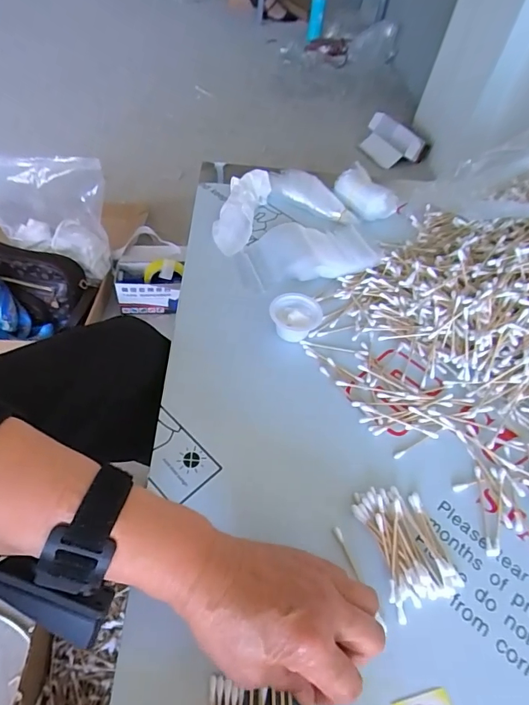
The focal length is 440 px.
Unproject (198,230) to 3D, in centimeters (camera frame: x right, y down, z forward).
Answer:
(-9.1, -16.7, 59.8)

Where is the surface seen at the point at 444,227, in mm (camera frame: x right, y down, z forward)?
(240, -167, 582)

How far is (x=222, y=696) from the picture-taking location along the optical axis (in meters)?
0.272

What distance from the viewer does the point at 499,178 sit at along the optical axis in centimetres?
56.7

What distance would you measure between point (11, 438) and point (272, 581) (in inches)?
6.63

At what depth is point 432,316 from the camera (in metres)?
0.465

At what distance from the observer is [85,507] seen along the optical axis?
0.237 metres

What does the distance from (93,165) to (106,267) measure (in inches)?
10.31

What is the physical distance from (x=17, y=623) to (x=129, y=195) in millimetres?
1355

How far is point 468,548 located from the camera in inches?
13.61

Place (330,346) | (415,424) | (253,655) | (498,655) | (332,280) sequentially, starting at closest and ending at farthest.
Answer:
1. (253,655)
2. (498,655)
3. (415,424)
4. (330,346)
5. (332,280)

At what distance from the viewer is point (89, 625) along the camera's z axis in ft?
0.832

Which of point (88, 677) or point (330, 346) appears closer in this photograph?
point (330, 346)

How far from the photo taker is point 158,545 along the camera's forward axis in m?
0.248

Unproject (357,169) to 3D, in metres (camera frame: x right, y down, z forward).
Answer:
(0.128, -0.253, 0.600)

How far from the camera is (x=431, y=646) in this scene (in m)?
0.303

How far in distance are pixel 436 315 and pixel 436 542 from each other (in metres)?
0.219

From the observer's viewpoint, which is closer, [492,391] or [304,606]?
[304,606]

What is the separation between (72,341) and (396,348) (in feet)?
1.062

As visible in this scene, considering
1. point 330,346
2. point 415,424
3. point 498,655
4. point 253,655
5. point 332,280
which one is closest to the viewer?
point 253,655

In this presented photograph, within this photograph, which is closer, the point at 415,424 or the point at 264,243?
the point at 415,424

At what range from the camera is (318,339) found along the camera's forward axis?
464 mm

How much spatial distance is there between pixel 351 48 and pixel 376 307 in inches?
87.49
